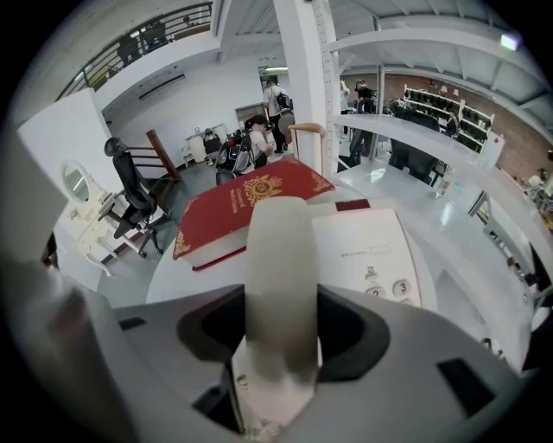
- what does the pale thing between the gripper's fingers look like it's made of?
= smooth plastic
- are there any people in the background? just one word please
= yes
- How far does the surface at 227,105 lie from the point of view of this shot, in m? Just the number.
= 2.800
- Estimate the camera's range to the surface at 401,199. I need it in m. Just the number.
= 0.636
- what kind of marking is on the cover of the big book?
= it has a gold emblem with gold lettering and gold corner decorations.
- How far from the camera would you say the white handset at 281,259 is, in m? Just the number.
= 0.087
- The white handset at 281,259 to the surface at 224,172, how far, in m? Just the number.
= 1.259
